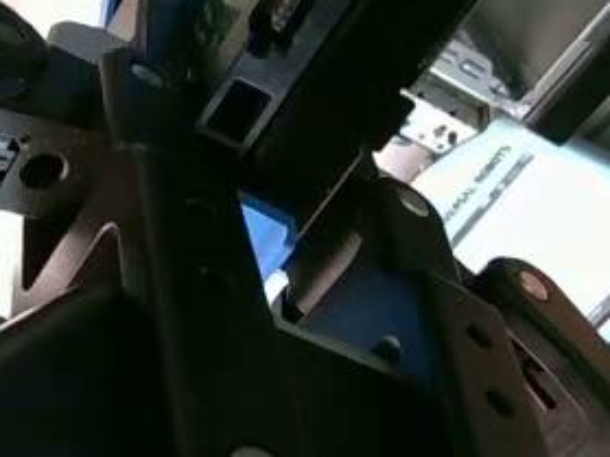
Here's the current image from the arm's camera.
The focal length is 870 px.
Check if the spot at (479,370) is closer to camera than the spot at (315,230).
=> yes
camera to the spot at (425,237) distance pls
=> 4.9 inches
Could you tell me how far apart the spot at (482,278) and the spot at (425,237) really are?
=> 0.5 inches
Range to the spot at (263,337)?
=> 3.3 inches
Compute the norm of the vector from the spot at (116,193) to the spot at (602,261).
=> 23.6 inches
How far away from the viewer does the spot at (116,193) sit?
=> 3.8 inches
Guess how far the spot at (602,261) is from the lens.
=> 25.6 inches
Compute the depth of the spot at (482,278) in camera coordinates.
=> 5.1 inches
